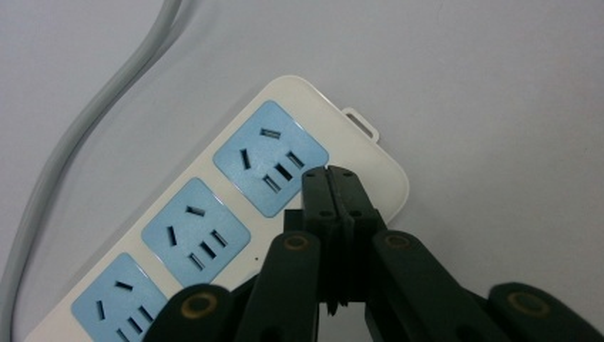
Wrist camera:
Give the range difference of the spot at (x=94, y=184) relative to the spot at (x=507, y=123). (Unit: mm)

21 millimetres

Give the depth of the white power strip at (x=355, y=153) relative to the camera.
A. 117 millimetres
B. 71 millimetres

A

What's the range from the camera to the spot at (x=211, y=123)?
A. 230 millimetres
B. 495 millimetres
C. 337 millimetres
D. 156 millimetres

D

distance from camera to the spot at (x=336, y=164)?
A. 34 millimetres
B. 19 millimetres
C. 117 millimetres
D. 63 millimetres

C

